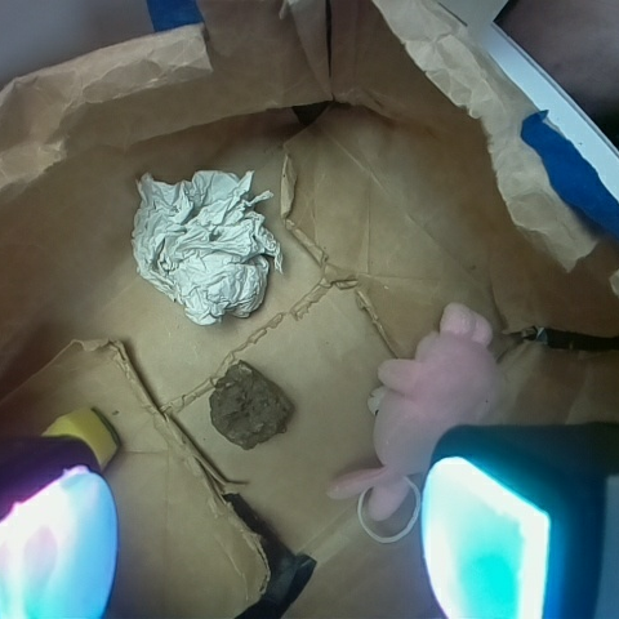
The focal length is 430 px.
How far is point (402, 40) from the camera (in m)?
0.105
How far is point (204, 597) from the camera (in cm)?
19.3
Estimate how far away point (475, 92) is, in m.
0.102
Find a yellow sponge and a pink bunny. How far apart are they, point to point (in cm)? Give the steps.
Yellow sponge: at (83, 424), depth ≈ 17.9 cm
Pink bunny: at (440, 390), depth ≈ 16.7 cm
Offset across the image ≈ 14.7 cm
Depth offset = 17.9 - 16.7 = 1.2 cm
Total distance = sqrt(offset across the image^2 + depth offset^2) = sqrt(14.7^2 + 1.2^2) = 14.7 cm
